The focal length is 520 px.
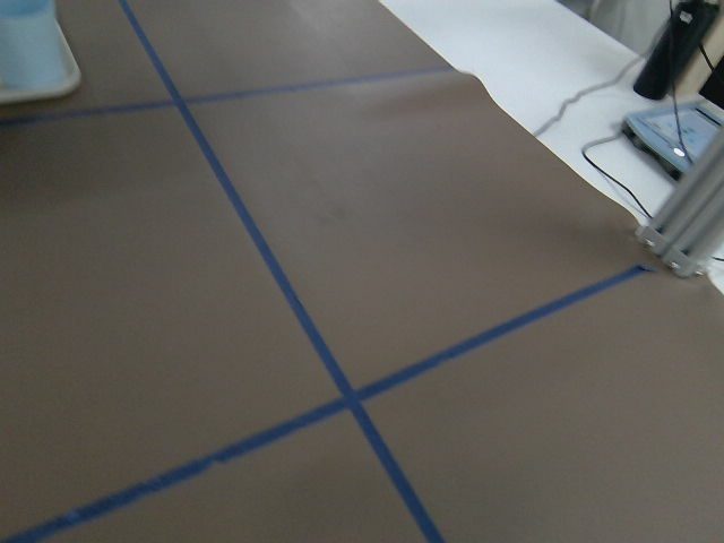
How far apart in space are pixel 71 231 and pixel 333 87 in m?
0.371

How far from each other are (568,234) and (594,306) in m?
0.095

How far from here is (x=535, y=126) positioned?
91.2cm

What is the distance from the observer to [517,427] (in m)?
0.389

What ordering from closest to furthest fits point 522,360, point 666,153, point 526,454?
point 526,454, point 522,360, point 666,153

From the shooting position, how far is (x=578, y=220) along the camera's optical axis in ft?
1.880

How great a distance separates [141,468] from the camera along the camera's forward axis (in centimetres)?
32.4

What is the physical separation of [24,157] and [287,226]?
0.256 m

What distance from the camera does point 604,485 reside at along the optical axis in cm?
36.9

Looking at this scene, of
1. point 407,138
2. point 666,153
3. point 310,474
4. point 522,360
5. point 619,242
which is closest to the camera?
point 310,474

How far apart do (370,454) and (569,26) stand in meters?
1.244

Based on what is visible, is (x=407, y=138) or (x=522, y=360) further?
(x=407, y=138)

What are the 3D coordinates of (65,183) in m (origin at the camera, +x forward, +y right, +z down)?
(0.477, -0.272, -0.078)

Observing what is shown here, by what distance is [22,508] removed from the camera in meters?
0.298

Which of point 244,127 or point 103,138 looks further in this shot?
point 244,127

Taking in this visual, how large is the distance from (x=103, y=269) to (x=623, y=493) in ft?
1.398

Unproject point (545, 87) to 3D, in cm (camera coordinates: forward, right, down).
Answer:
(101.8, 35.5, -35.4)

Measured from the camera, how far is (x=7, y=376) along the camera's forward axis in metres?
0.348

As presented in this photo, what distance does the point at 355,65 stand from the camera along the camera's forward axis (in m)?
0.722

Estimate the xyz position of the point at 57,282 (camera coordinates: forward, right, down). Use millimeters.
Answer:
(405, -237, 10)

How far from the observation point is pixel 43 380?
351 millimetres

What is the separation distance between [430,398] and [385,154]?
11.99 inches

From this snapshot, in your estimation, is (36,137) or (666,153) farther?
(666,153)
